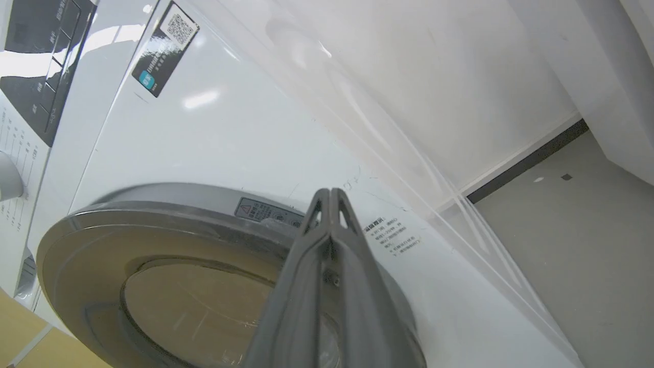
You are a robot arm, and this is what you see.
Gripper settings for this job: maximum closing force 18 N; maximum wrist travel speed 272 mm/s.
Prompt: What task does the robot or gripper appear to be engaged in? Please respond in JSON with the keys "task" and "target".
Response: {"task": "approaching or operating an appliance door", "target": "front-loading washing machine"}

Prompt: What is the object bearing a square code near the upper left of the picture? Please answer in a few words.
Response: A dark sticker with a QR code.

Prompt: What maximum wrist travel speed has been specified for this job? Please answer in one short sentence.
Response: The maximum wrist travel speed is 272 mm/s.

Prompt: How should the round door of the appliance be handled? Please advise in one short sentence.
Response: The door should be grasped at its rim and swung gently on its hinge, without forcing it.

Prompt: The warning label @ 260,210: more than 38 cm from the lens or not?
Response: No.

